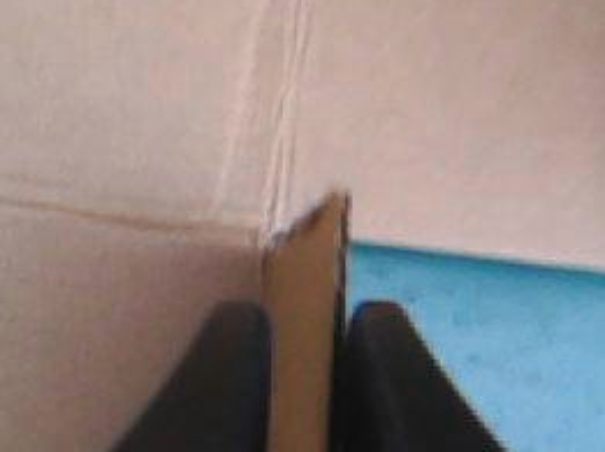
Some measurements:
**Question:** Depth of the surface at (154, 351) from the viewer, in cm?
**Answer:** About 22.7 cm

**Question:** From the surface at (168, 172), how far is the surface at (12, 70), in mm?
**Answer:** About 37 mm

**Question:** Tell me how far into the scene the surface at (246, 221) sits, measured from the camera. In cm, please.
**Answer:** About 23.3 cm

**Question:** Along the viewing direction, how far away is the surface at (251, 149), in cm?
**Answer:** About 23.4 cm

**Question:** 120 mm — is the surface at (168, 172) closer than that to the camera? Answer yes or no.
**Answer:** No

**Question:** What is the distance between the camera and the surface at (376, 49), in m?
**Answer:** About 0.244 m

